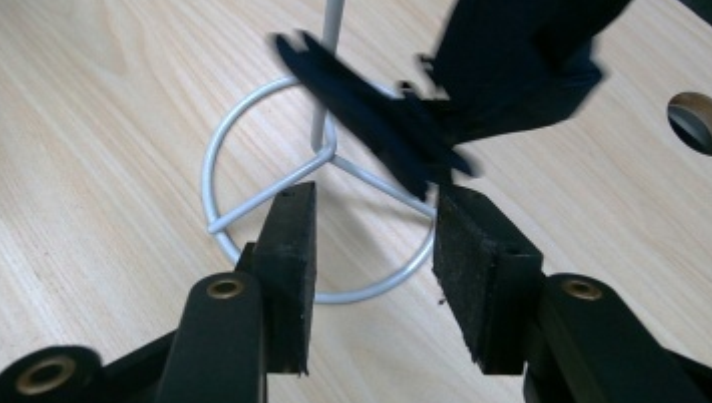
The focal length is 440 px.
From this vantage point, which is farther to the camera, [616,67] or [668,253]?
[616,67]

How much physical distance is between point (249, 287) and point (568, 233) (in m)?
0.233

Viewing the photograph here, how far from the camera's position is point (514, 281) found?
7.5cm

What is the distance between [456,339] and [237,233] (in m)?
0.125

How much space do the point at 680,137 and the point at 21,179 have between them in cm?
40.1

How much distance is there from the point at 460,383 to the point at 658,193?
0.175 metres

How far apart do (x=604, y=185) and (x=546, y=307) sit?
237 mm

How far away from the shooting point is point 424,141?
0.466ft

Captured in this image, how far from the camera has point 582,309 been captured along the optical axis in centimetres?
6.6

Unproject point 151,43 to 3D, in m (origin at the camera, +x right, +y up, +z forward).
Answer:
(-0.126, 0.097, 0.259)

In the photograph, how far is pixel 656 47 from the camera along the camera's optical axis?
31.7cm

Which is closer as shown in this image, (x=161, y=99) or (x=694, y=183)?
(x=161, y=99)

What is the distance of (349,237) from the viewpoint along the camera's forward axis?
0.236 metres

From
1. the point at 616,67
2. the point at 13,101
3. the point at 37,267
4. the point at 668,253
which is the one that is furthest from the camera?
the point at 616,67

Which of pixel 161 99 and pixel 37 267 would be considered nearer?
pixel 37 267

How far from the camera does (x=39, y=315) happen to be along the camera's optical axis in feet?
0.656

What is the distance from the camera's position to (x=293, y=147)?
0.818 ft

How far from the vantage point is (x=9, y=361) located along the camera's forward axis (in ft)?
0.628

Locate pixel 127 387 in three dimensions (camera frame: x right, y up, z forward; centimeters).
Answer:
(-3.3, -2.7, 6.2)

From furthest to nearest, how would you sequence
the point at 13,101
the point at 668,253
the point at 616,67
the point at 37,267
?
the point at 616,67 > the point at 668,253 > the point at 13,101 > the point at 37,267

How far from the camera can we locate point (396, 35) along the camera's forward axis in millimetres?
288

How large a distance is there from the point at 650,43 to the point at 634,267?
0.567ft

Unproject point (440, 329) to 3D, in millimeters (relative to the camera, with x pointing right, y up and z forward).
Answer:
(43, -66, 226)
